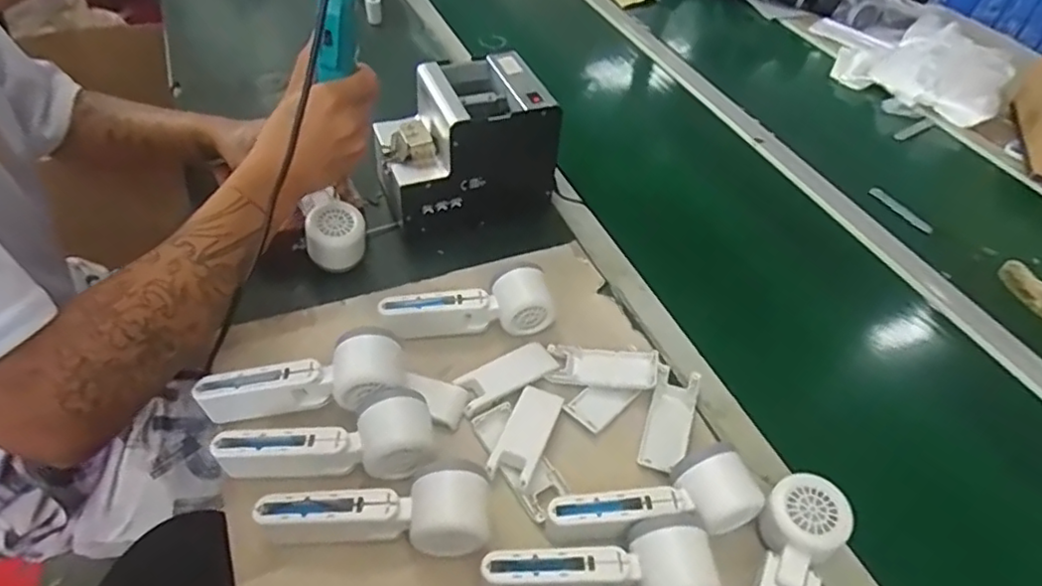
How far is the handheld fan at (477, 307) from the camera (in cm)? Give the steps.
Endpoints: (383, 326), (548, 288)
Physical size ≈ 16.7 cm
Apparent size = √((548 - 383)² + (326 - 288)²) = 169 px
Focal length ≈ 630 px
Depth = focal length × physical size / apparent size = 630 × 16.7 / 169 = 62.3 cm
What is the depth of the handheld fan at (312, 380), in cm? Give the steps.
Endpoints: (204, 411), (402, 348)
Physical size ≈ 17.6 cm
Apparent size = √((402 - 204)² + (411 - 348)²) = 208 px
Depth = focal length × physical size / apparent size = 630 × 17.6 / 208 = 53.3 cm
